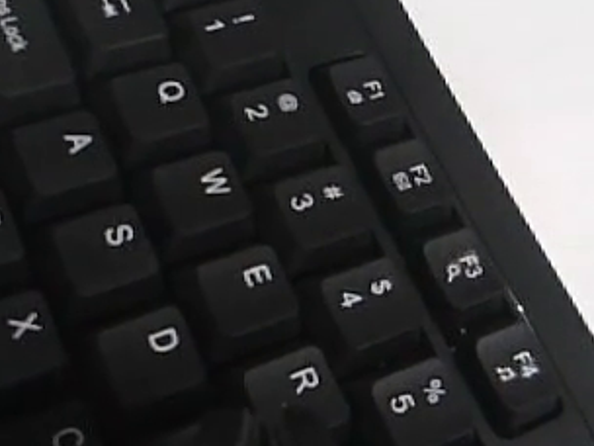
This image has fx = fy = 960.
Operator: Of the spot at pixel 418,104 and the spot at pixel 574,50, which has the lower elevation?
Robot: The spot at pixel 574,50 is lower.
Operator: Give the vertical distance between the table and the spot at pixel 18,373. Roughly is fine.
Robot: Its height is 20 millimeters.
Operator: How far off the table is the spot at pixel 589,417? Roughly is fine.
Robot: Its height is 23 millimeters.
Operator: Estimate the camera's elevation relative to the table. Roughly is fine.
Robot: The camera is at 164 millimeters.
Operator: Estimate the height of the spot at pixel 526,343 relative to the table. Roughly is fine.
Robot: Its height is 25 millimeters.
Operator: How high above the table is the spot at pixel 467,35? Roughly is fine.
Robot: It's 0 millimeters up.
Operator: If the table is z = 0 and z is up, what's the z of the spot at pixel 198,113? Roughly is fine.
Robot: It's 22 millimeters up.
